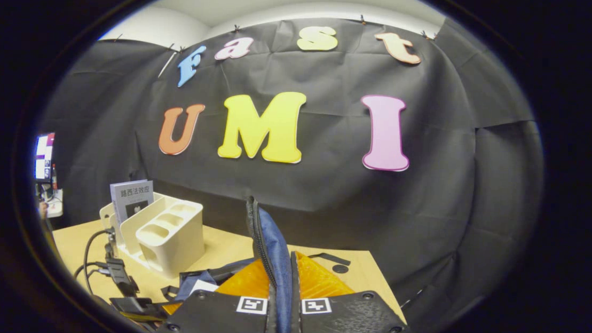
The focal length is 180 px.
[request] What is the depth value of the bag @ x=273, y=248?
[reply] Maybe 110 millimetres.
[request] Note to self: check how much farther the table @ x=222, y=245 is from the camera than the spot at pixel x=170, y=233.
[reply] Depth difference is 235 millimetres.
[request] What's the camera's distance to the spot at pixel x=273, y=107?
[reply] Estimated at 636 millimetres.
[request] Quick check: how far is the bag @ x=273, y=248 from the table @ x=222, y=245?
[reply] roughly 537 millimetres
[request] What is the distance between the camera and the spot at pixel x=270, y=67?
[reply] Maybe 667 millimetres.
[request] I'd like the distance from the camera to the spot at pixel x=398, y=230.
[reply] It's about 497 millimetres away.
